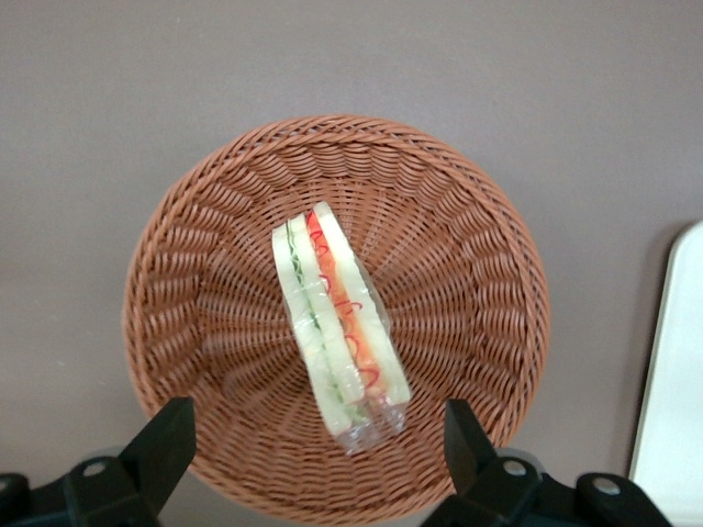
### How far into the scene is the surface at (646, 336), counting from the camera? I need it in m. Format: JSON
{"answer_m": 0.352}

### ok so the basket at (208, 219) and the sandwich at (335, 321), which one is further away from the camera in this shot
Format: JSON
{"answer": "basket"}

### The surface at (543, 435) and the surface at (330, 298): which is further from the camera? Format: JSON
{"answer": "surface at (543, 435)"}

### Between the surface at (330, 298) and the sandwich at (335, 321), how far is it? I need it in m. Format: JSON
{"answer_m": 0.016}

### How far is the basket at (208, 219) to the surface at (89, 183)? I need it in m. Format: JSON
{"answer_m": 0.109}

### How far from the camera would you say the surface at (169, 239) is? I need it in m. Format: JSON
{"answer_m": 0.283}

### Depth of the surface at (36, 33) from the viewer? I need it in m. Format: JSON
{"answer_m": 0.308}

